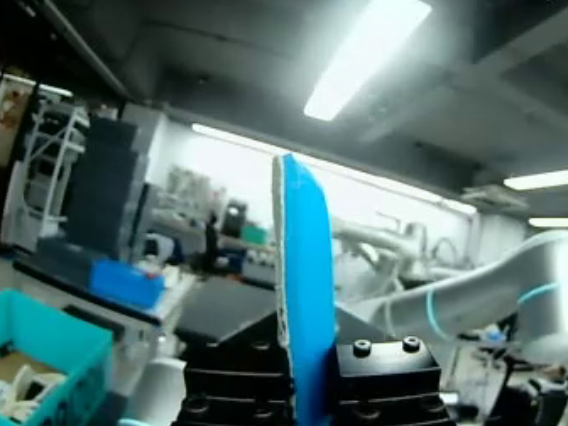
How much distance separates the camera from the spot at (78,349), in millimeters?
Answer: 641 mm
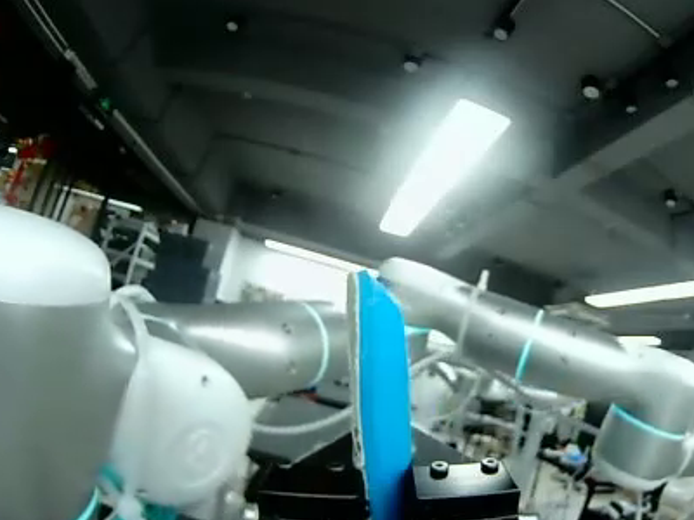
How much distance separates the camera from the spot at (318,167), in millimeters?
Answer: 3756 mm
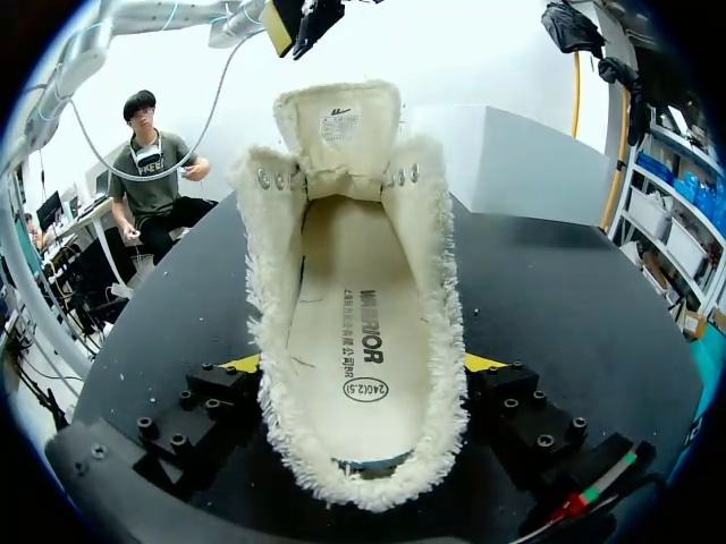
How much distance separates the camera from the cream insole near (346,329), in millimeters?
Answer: 116 mm
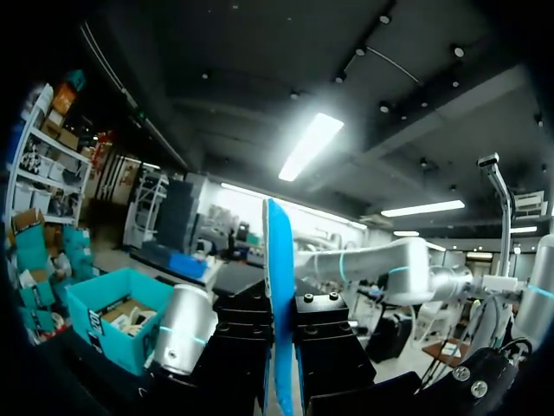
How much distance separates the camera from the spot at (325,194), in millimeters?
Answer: 4753 mm
